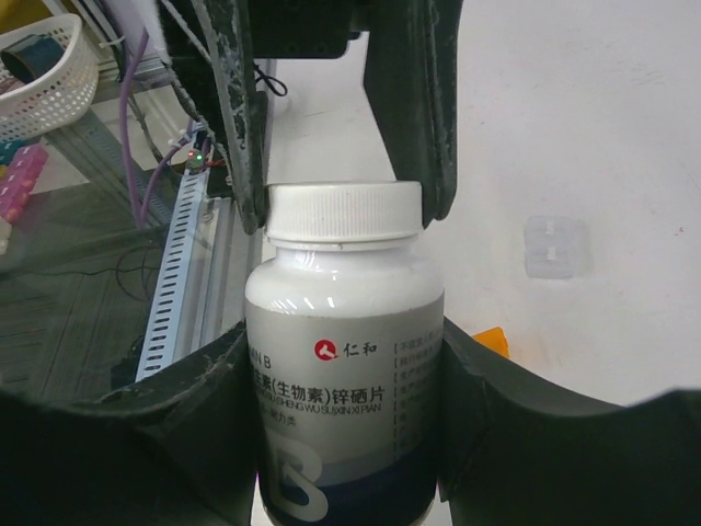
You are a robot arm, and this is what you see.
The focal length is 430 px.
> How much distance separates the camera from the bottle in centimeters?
8.9 cm
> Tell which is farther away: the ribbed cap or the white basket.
the white basket
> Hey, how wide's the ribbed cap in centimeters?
1.3 cm
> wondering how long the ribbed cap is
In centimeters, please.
3.6 cm
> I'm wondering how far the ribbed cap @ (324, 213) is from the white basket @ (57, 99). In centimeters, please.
77.9 cm
